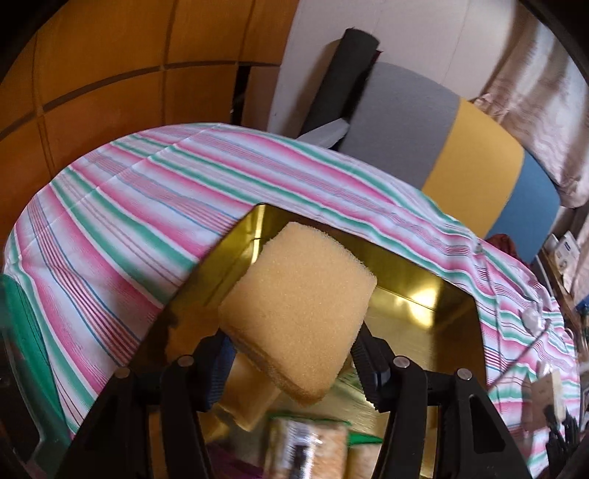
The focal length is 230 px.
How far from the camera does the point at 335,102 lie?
0.800 metres

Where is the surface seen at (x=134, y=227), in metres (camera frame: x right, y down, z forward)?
(-0.192, -0.037, 0.225)

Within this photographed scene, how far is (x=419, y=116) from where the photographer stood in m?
0.643

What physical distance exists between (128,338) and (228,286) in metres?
0.110

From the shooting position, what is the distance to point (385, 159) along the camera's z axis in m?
0.783

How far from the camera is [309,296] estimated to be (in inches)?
3.65

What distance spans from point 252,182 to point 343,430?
1.084 ft

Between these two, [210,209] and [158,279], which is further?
[210,209]

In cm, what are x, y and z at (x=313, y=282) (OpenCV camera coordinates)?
(0.9, 1.0, 9.7)

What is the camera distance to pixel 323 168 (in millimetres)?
384

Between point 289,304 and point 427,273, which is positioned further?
point 427,273

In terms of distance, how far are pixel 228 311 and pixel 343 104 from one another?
40.11 inches

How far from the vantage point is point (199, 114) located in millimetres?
670

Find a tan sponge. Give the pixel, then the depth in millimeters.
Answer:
(298, 313), 88 millimeters

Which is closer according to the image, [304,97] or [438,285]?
[438,285]

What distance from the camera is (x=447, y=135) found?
624 mm

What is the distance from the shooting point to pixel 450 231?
362 millimetres

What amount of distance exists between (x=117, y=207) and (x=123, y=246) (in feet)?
0.277
